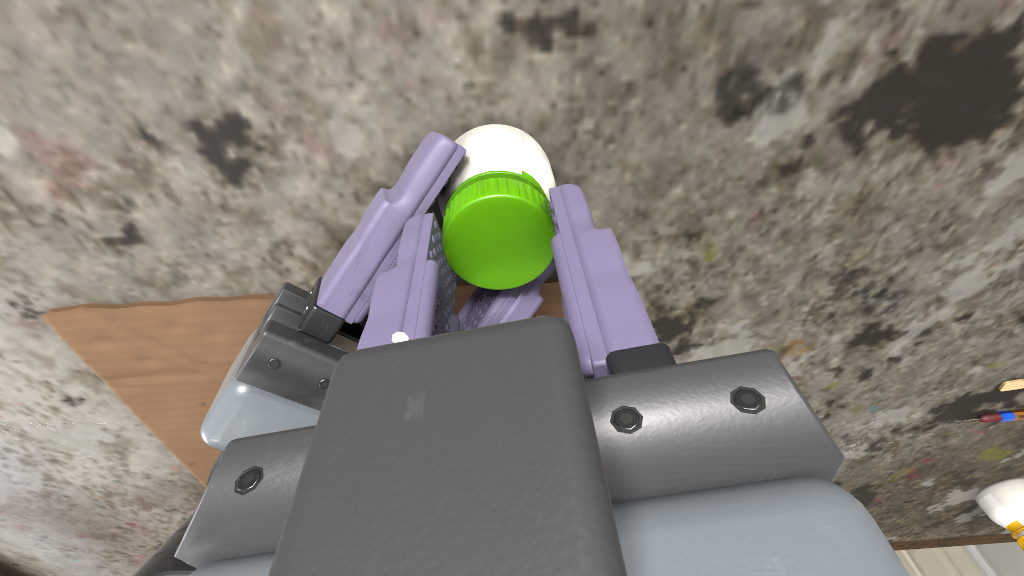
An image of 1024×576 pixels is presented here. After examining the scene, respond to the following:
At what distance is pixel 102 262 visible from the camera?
0.683 feet

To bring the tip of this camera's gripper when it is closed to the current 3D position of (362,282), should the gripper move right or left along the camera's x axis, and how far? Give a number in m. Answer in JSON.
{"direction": "left", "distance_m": 0.048}

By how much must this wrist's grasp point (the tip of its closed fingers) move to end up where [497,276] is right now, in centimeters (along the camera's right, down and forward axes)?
(-0.1, 1.5, 0.2)

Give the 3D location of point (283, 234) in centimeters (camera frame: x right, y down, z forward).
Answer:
(-10.4, -2.4, 20.4)

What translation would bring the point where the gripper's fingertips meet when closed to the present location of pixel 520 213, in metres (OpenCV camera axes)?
(0.007, -0.005, -0.014)

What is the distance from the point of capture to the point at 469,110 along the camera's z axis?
17.4cm

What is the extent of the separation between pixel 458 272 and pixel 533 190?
3.8 centimetres

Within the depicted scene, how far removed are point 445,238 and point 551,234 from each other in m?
0.035

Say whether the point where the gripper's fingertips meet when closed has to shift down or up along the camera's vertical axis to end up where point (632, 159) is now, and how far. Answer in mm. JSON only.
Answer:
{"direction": "up", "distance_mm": 36}

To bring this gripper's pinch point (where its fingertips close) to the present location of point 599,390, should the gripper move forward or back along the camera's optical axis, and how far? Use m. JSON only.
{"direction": "back", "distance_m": 0.085}

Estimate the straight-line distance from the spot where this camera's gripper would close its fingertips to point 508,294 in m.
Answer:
0.030

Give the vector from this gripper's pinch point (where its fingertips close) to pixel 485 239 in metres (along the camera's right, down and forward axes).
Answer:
(-0.004, 0.003, -0.008)

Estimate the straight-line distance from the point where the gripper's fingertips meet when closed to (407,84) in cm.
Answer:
6.7

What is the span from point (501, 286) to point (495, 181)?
0.038 m

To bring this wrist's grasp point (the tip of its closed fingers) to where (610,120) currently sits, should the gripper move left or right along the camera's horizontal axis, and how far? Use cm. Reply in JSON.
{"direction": "right", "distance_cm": 4.4}

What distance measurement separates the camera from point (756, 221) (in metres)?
0.215

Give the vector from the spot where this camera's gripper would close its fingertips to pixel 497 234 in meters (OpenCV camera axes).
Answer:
(0.000, 0.001, -0.009)

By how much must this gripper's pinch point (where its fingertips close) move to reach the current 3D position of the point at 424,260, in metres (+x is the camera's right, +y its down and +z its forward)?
(-0.021, 0.011, -0.028)

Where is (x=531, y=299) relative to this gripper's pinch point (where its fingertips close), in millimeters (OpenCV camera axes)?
(12, 23, 24)

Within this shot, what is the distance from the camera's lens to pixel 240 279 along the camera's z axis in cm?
21.9
